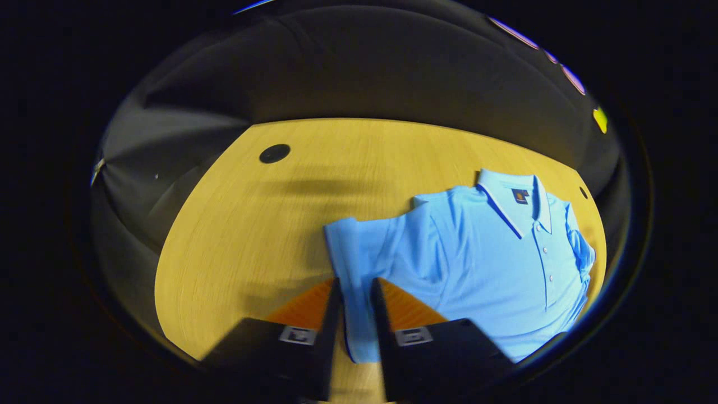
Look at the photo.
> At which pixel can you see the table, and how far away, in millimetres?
252,224, 181 millimetres
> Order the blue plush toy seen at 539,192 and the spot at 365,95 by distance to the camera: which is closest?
not in the image
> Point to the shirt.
493,264
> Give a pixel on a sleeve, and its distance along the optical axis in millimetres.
350,264, 147 millimetres
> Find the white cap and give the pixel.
can't see any white cap
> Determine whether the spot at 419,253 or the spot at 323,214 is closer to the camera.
spot at 419,253
